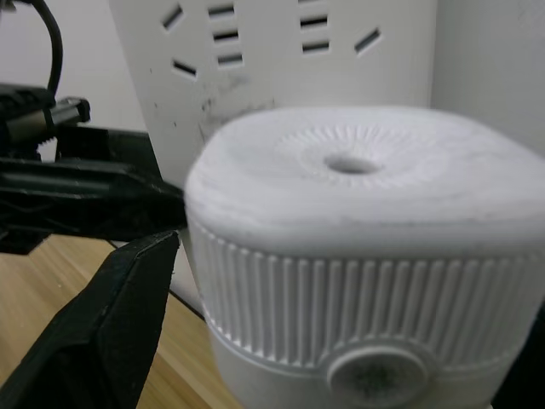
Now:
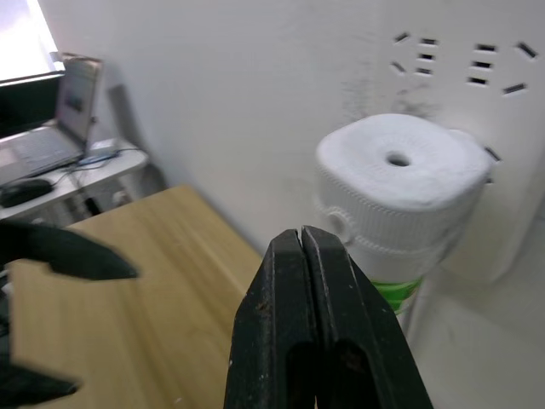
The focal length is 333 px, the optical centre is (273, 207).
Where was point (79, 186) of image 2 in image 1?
out of view
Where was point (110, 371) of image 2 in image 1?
out of view
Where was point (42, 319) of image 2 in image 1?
out of view
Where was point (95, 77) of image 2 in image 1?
out of view
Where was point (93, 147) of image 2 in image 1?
out of view
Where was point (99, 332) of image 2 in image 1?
out of view
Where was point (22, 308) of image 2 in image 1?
out of view
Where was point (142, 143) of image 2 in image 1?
hidden
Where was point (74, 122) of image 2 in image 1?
out of view
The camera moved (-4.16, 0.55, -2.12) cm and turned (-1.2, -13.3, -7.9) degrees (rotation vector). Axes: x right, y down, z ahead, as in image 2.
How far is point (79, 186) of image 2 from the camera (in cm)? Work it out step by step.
In image 1: out of view, so can't triangulate
Depth by eye: about 73.4 cm
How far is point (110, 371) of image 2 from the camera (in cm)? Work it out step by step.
In image 1: out of view, so can't triangulate
Depth by eye: about 32.6 cm
